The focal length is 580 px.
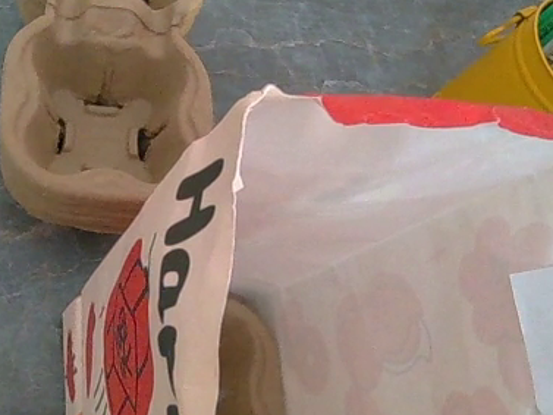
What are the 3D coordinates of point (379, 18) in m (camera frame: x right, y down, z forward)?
(0.086, -0.162, 0.526)

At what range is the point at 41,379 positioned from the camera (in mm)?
302

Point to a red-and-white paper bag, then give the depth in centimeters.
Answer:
(398, 282), 21.2 centimeters

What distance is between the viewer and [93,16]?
0.30m

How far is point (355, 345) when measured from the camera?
9.00 inches

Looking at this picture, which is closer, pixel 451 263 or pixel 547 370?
pixel 547 370

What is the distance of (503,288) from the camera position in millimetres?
181

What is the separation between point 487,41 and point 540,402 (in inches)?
13.76

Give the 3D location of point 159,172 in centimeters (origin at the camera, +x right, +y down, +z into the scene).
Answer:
(-6.5, -1.9, 31.4)

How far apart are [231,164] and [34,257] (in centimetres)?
26.5

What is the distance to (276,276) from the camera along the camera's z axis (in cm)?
25.1

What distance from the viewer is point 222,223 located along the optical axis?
0.305 ft

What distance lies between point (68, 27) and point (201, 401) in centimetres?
27.1

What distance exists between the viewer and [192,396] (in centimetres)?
7.9

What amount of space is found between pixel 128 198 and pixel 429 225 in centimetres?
14.4

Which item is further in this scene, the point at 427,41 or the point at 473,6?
the point at 473,6

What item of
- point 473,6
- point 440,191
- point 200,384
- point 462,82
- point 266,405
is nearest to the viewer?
point 200,384

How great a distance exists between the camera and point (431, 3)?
22.17 inches
